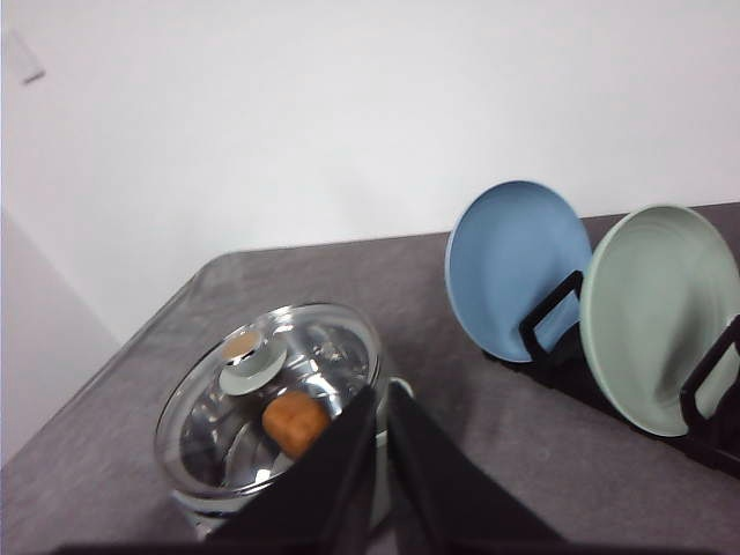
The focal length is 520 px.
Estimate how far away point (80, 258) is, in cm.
146.8
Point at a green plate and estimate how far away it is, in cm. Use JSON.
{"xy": [661, 283], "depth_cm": 48.3}
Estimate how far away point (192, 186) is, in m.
1.10
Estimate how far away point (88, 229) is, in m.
1.36
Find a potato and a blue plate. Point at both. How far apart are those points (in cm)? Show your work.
Potato: at (294, 419), depth ~ 52.6 cm
Blue plate: at (520, 237), depth ~ 59.7 cm
Gap across the image ~ 31.0 cm
Depth gap = 59.7 - 52.6 = 7.1 cm
Straight-line distance = sqrt(gap across the image**2 + depth gap**2) = sqrt(31.0**2 + 7.1**2) = 31.8 cm
